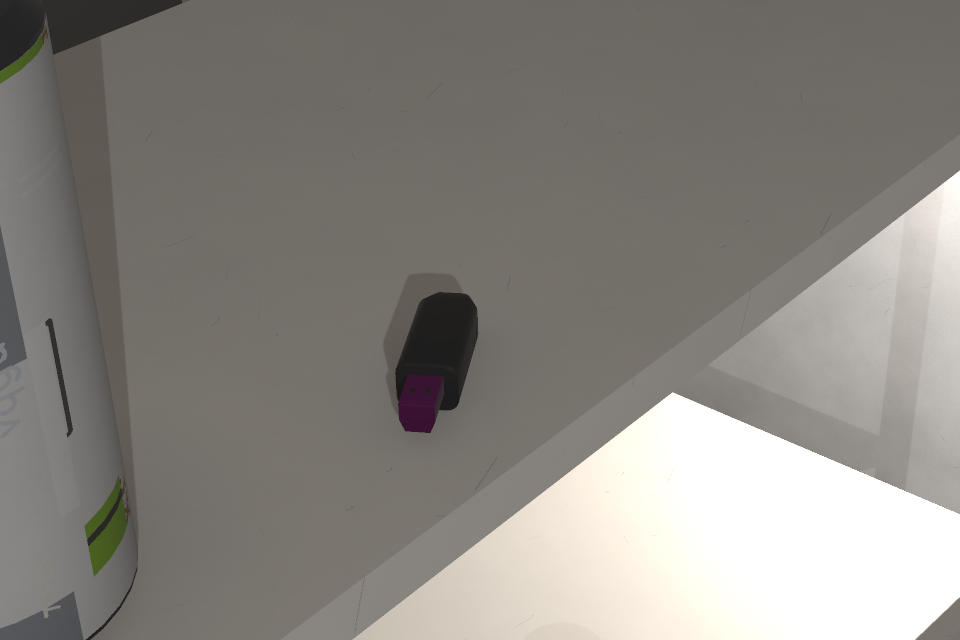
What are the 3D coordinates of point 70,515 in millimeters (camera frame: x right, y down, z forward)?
(-73, 35, 306)

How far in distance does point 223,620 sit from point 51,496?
0.048 m

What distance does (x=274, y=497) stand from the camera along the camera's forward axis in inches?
14.26

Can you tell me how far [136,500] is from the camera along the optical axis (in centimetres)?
36.3

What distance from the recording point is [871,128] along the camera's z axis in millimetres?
503

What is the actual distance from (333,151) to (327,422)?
5.36 inches

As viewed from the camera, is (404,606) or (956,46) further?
(404,606)

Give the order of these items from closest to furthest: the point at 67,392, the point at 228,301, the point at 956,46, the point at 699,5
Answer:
1. the point at 67,392
2. the point at 228,301
3. the point at 956,46
4. the point at 699,5

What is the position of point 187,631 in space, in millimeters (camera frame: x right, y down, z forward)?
(-56, 59, 328)

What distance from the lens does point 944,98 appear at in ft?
1.702

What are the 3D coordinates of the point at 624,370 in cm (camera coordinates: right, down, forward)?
(3.4, 1.2, 39.9)

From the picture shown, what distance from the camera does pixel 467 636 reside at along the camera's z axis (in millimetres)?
663

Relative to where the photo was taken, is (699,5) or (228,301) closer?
(228,301)

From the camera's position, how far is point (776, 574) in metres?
0.688

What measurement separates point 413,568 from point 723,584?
0.354 metres

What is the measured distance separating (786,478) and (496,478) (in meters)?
0.398

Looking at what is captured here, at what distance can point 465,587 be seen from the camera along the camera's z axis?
0.687 metres

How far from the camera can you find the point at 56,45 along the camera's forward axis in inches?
41.07

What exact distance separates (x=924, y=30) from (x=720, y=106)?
9.1 centimetres

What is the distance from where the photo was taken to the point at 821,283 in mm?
917

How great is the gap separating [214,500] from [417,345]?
5.9cm

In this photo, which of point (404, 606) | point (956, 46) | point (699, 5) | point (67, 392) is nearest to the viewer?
point (67, 392)
